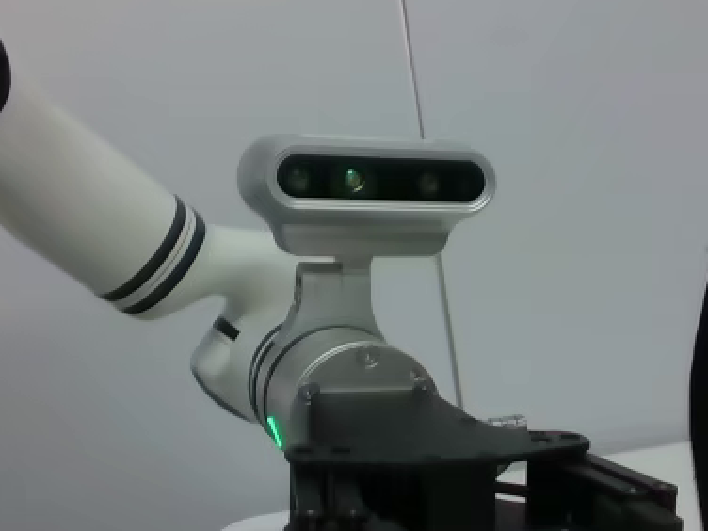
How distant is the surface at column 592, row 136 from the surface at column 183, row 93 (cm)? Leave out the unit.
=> 30.3
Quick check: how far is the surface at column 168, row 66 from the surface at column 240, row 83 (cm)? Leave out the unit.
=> 5.1
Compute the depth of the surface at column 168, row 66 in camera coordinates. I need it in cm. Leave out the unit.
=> 83.0
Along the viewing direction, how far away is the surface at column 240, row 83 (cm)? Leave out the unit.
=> 83.2
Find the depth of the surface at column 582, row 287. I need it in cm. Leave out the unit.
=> 86.6
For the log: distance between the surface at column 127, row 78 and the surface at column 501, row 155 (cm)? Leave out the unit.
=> 27.7
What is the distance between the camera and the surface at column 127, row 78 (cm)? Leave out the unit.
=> 82.8
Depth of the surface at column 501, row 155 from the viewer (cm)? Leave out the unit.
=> 84.9
